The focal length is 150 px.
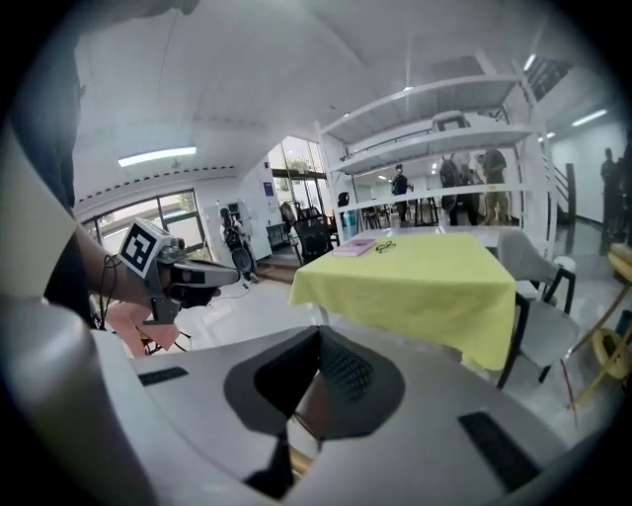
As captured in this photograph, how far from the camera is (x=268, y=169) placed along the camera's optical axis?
13.895ft

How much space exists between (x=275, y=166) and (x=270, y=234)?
2.517 meters

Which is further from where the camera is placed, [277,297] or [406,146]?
[277,297]

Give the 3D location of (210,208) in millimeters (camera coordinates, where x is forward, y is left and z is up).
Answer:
(2834, 2443, 1048)

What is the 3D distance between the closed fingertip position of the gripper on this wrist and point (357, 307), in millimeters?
504

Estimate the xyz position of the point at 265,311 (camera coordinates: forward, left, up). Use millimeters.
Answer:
(1843, 723, -761)

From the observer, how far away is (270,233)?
13.706 feet

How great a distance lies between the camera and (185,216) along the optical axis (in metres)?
2.879

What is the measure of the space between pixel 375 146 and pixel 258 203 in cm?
574.9

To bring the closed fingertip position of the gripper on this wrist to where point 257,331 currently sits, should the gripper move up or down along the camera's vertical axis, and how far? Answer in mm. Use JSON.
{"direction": "down", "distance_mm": 804}

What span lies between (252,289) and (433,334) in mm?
2771

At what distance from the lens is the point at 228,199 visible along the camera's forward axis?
3.457m

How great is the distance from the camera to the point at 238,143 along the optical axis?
241.0 cm

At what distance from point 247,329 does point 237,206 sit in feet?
9.873

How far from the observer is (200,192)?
2.972m

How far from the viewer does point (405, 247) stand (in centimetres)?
67.5

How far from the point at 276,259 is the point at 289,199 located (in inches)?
103.67

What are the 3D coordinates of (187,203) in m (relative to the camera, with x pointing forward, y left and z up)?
(2.871, 3.291, 1.282)

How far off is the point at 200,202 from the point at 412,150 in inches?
167.63

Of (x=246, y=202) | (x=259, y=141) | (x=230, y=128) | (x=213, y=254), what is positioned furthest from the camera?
(x=246, y=202)

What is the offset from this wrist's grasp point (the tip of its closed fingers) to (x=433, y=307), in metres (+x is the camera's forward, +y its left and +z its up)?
(0.274, -0.358, -0.112)

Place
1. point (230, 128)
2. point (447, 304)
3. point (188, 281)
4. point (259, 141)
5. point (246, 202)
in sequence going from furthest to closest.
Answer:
1. point (246, 202)
2. point (259, 141)
3. point (230, 128)
4. point (447, 304)
5. point (188, 281)

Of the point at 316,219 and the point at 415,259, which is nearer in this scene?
the point at 415,259

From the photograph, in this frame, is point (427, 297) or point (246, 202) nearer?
point (427, 297)

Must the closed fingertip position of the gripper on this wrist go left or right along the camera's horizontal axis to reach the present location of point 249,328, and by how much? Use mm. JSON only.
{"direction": "left", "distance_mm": 817}

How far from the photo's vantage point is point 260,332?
1.459m

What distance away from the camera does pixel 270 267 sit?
10.836ft
